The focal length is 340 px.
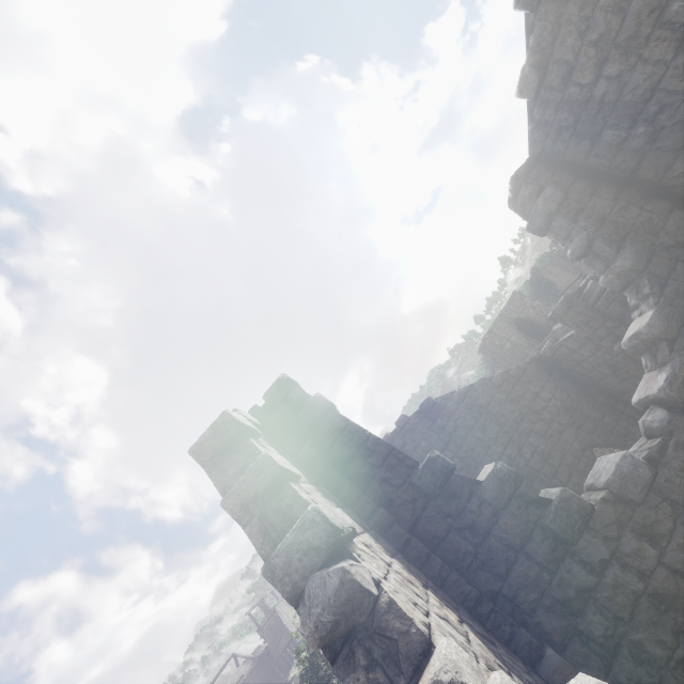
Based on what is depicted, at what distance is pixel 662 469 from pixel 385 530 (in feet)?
14.1

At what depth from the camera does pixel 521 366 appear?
15258 millimetres

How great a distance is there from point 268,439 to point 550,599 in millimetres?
4773

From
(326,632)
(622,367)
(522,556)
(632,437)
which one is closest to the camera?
(326,632)

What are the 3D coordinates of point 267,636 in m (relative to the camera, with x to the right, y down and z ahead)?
(-9.12, 36.13, 41.97)

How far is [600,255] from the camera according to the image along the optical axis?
282 inches

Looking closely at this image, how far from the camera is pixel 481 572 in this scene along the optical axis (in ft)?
16.9

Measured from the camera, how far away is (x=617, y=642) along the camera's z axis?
4523 mm

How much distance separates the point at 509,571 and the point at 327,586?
3.80 meters

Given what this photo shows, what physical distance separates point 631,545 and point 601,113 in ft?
25.2

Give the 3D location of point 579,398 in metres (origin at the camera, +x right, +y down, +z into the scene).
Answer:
(9.97, 2.35, 14.34)

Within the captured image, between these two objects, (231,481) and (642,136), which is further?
(642,136)

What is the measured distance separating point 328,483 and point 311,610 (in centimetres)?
317

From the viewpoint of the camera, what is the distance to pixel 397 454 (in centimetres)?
609

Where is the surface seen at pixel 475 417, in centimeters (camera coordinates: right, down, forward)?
(575, 326, 1479)

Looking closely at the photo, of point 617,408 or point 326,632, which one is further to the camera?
point 617,408

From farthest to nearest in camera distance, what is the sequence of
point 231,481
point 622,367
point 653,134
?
1. point 622,367
2. point 653,134
3. point 231,481

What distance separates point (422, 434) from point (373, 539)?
1093 cm

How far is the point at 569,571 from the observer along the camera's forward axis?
16.1 ft

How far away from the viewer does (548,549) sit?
5.07 metres

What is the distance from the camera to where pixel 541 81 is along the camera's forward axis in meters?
6.91

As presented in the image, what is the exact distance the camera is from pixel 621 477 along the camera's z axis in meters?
5.20
